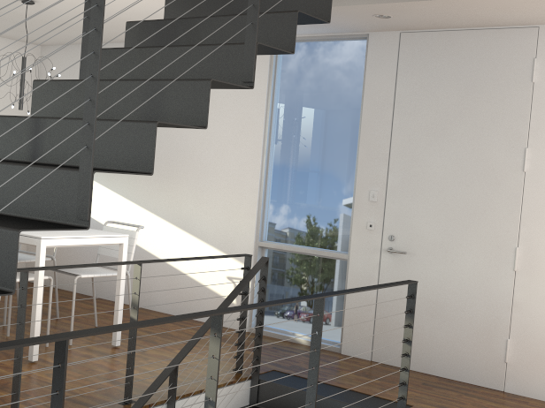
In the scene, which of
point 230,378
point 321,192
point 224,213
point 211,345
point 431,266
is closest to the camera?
point 211,345

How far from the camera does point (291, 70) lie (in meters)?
5.74

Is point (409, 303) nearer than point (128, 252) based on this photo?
Yes

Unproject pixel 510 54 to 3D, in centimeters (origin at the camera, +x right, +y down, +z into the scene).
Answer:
(143, -90, 477)

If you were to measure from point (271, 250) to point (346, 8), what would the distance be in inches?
78.2

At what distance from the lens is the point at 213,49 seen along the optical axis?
292 centimetres

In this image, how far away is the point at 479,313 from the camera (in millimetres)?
4854

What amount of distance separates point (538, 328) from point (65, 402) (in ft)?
8.92

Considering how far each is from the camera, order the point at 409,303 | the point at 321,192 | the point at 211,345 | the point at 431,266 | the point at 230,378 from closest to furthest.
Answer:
1. the point at 211,345
2. the point at 409,303
3. the point at 230,378
4. the point at 431,266
5. the point at 321,192

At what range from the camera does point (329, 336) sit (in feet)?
18.2

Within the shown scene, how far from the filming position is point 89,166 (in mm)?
2212

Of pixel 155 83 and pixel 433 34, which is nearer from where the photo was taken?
pixel 155 83

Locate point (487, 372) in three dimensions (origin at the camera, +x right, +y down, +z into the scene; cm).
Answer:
(130, 103, 482)

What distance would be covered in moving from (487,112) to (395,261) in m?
1.12

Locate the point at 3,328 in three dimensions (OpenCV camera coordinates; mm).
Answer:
(-1828, 843, 5265)

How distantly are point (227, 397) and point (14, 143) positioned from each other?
2196 mm

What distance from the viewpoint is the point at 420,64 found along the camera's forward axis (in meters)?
5.09

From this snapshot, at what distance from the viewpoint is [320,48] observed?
5.60 m

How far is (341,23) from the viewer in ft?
16.7

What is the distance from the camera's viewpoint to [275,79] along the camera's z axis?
5.79m

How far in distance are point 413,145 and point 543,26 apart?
41.3 inches

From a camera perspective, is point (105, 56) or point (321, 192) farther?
point (321, 192)

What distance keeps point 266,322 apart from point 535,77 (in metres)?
2.57
